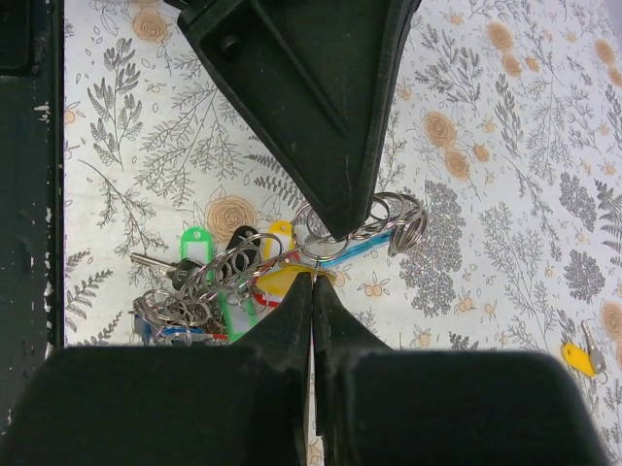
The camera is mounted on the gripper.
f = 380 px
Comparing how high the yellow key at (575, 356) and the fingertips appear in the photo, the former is lower.
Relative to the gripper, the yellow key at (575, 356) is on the right.
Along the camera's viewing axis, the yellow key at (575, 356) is 15 inches out.
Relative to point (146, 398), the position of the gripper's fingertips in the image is higher.
